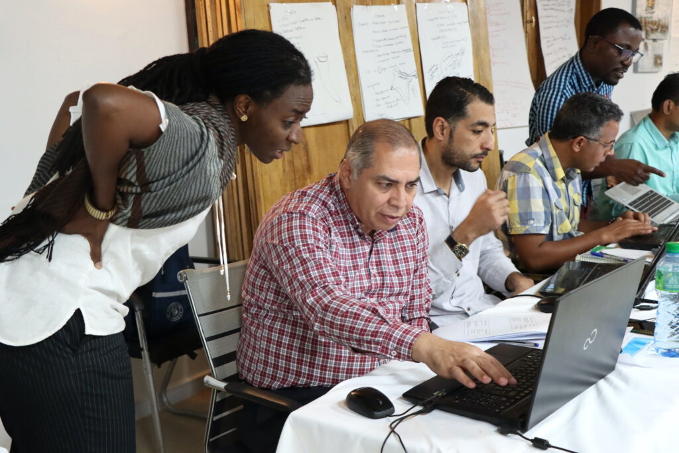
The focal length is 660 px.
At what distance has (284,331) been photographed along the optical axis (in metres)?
1.69

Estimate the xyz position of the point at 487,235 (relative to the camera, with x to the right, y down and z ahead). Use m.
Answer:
(0.56, 0.04, 2.51)

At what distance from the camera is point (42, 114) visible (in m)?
2.35

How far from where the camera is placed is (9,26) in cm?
223

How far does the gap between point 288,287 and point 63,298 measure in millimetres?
536

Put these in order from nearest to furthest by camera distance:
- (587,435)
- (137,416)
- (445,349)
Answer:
1. (587,435)
2. (445,349)
3. (137,416)

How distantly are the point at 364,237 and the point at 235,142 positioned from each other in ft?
1.99

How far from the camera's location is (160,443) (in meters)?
2.37

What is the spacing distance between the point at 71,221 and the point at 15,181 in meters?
1.36

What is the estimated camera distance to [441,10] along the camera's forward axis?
3604 millimetres

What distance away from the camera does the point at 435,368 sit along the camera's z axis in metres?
1.22

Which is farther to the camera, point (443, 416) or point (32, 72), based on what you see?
point (32, 72)

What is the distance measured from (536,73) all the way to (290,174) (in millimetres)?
3120

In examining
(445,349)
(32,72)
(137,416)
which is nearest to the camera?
(445,349)

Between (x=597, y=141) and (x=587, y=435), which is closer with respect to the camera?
(x=587, y=435)

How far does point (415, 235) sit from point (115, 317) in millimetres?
952

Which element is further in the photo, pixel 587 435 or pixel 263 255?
pixel 263 255

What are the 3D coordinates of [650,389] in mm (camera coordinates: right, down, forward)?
(569, 298, 1213)

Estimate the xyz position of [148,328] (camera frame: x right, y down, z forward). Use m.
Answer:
(-0.68, 0.36, 2.37)

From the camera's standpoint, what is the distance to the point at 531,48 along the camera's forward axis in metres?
5.13

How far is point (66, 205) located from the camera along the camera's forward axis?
110 centimetres

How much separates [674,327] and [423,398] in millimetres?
641

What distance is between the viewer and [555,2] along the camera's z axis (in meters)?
5.19
